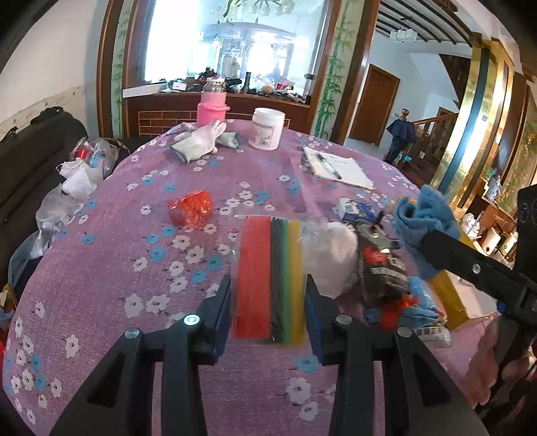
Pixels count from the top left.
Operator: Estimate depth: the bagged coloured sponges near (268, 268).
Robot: Its depth is about 0.118 m.
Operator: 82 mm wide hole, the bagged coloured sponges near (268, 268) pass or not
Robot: yes
